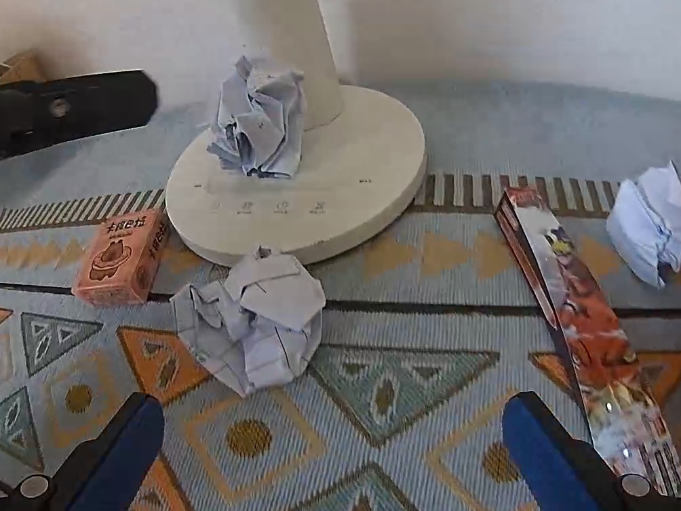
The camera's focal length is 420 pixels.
1. Confirm or deny: the crumpled paper ball @ [251, 323] is wider than 120 millimetres.
nope
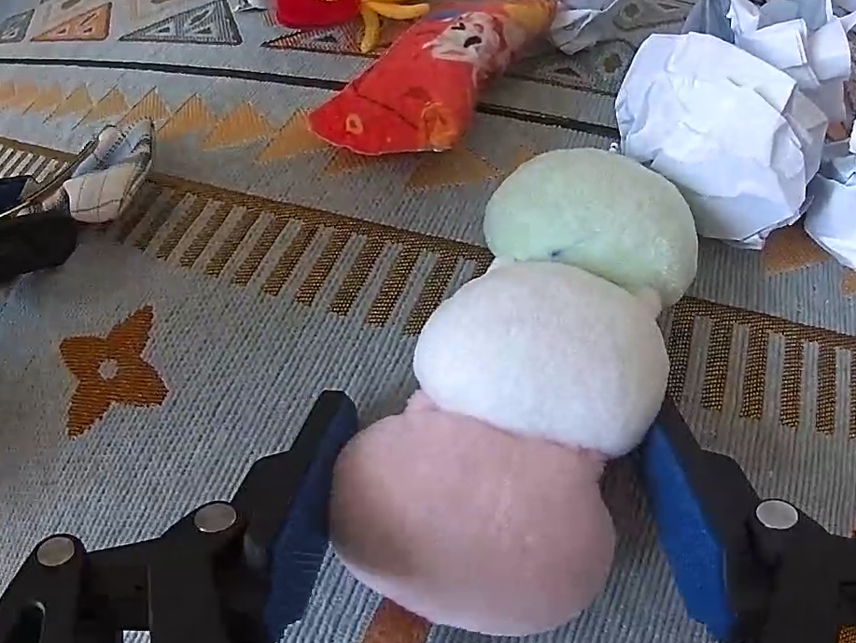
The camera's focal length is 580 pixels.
2. Confirm or deny: the three-ball plush @ [557, 341] is wider than 71 millimetres.
nope
